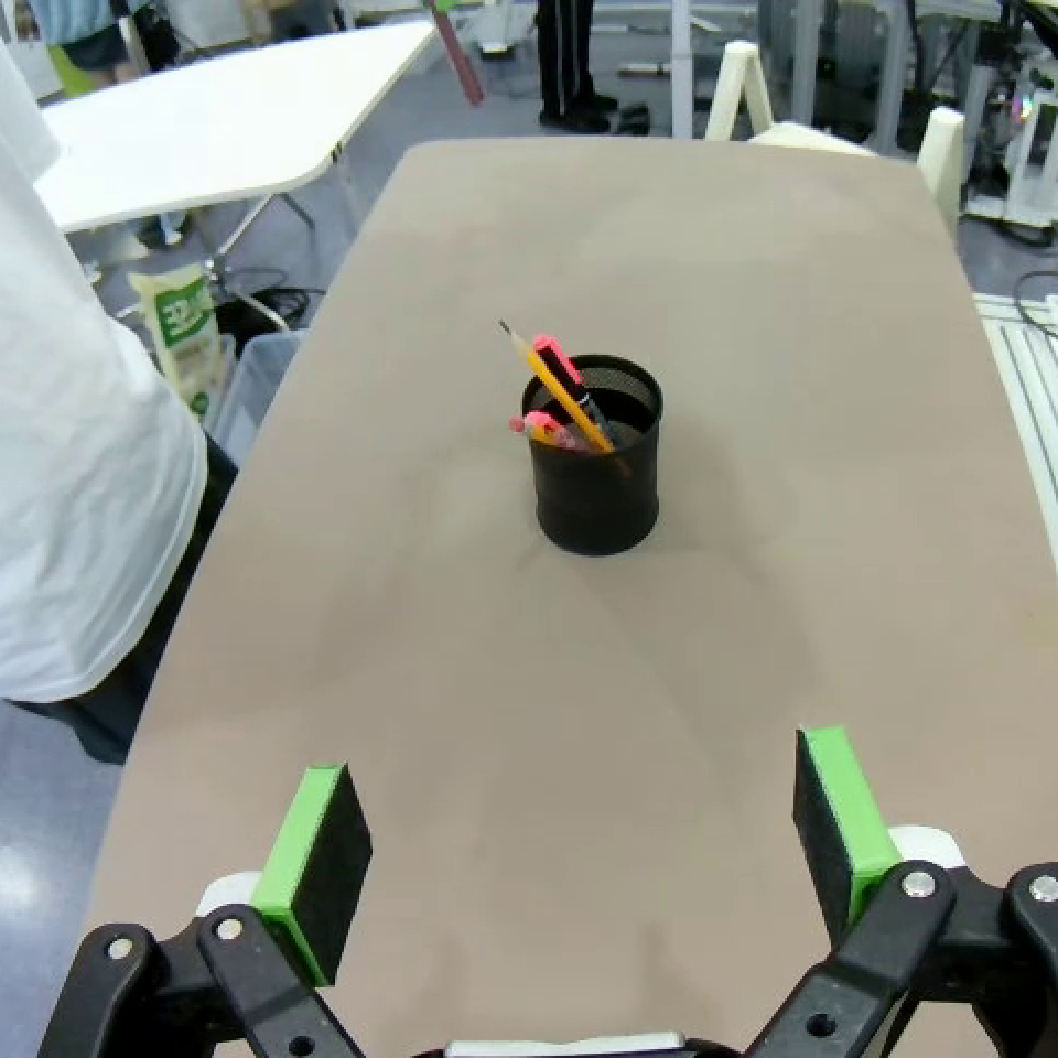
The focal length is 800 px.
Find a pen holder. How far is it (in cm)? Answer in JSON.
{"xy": [598, 505], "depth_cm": 47.6}
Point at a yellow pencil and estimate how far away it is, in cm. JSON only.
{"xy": [589, 428], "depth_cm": 45.2}
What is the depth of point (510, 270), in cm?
70.3
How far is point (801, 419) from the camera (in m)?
0.57
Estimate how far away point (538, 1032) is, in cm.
35.4
